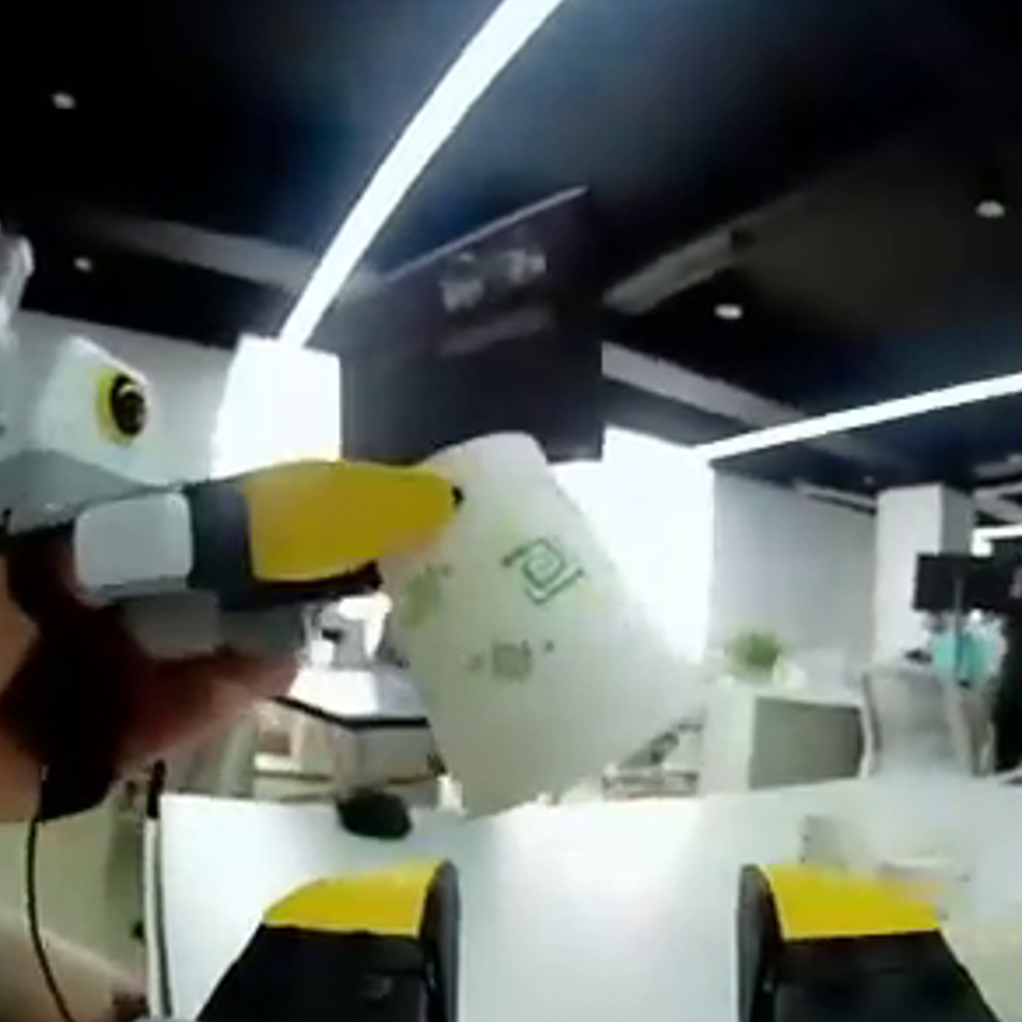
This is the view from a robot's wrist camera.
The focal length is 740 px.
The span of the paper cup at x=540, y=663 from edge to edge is 52 mm.
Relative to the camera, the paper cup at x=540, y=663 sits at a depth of 157 mm.
